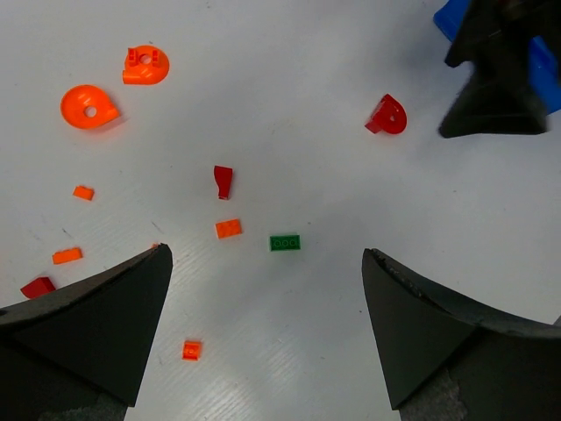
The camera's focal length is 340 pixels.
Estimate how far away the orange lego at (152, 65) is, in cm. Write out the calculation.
Real span ≈ 4.6 cm
Edges: (124, 65), (169, 65)
Span in pixels = 169 - 124 = 45 px
Depth = focal length × real span / span in pixels = 340 × 4.6 / 45 = 34.8 cm
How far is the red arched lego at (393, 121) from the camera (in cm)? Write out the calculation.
Real span ≈ 4.1 cm
Edges: (375, 110), (404, 128)
Span in pixels = √((404 - 375)² + (128 - 110)²) = 34 px
Depth = focal length × real span / span in pixels = 340 × 4.1 / 34 = 41.0 cm
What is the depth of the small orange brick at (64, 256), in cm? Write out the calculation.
Real span ≈ 2.7 cm
Edges: (53, 259), (81, 252)
Span in pixels = √((81 - 53)² + (259 - 252)²) = 29 px
Depth = focal length × real span / span in pixels = 340 × 2.7 / 29 = 31.7 cm
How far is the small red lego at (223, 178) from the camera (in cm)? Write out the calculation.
Real span ≈ 3.4 cm
Edges: (223, 167), (223, 199)
Span in pixels = 199 - 167 = 32 px
Depth = focal length × real span / span in pixels = 340 × 3.4 / 32 = 36.1 cm
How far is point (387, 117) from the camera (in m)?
0.397
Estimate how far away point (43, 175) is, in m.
0.345
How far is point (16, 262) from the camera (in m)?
0.330
